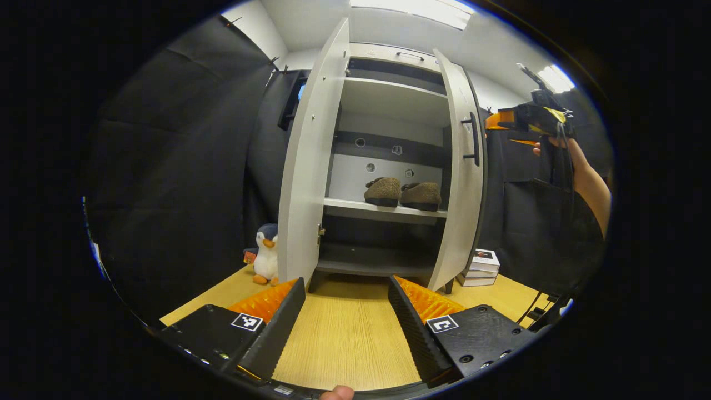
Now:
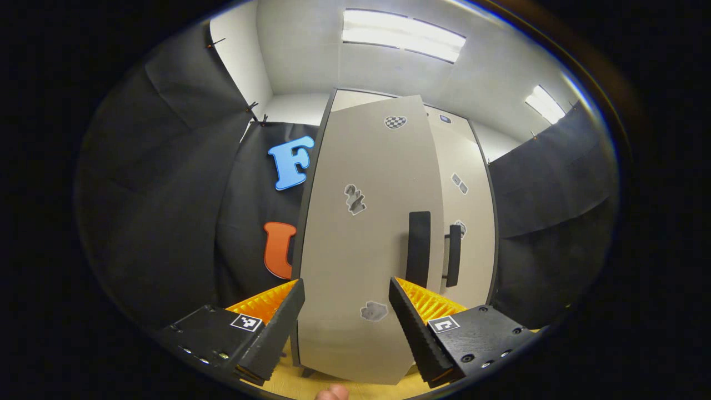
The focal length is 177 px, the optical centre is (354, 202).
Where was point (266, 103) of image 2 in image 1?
[284, 56]
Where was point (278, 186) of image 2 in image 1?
hidden
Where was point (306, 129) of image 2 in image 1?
hidden
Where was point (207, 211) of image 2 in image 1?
[240, 142]
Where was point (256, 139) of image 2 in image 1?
[279, 84]
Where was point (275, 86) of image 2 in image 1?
[290, 42]
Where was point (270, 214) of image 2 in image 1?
hidden
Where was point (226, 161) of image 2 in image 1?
[254, 102]
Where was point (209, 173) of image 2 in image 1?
[241, 112]
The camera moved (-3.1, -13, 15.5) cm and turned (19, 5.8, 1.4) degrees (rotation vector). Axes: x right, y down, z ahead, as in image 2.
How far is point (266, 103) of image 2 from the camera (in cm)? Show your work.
Same point in image 1: (284, 56)
Lens distortion: too large to triangulate
Estimated depth ≈ 148.7 cm
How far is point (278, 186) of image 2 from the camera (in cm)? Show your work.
Same point in image 1: hidden, so can't triangulate
Estimated depth ≈ 82.8 cm
